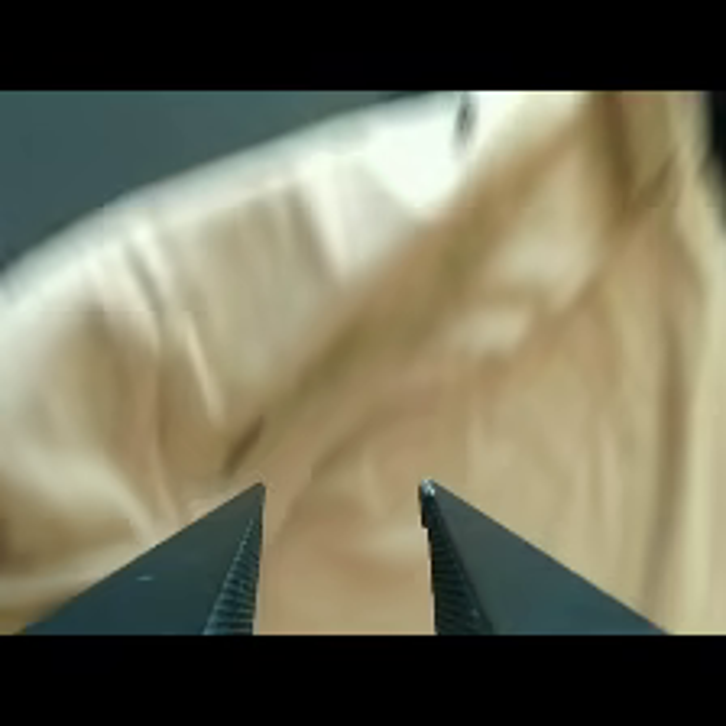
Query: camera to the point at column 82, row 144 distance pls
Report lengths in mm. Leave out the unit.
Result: 281
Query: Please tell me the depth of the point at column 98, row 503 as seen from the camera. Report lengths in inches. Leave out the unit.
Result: 11.6
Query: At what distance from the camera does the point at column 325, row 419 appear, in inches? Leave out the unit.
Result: 13.9
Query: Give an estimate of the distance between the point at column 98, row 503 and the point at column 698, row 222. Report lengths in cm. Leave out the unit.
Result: 42.6
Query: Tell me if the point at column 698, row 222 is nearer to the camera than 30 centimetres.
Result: No.
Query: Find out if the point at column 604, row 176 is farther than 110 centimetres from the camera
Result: No.
